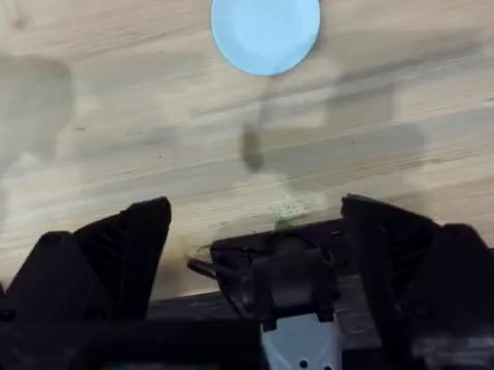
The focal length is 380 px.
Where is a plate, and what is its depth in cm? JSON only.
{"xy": [266, 30], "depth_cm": 39.9}
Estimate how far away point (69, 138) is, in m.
0.451
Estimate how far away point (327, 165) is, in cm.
43.6
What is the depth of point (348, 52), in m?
0.404
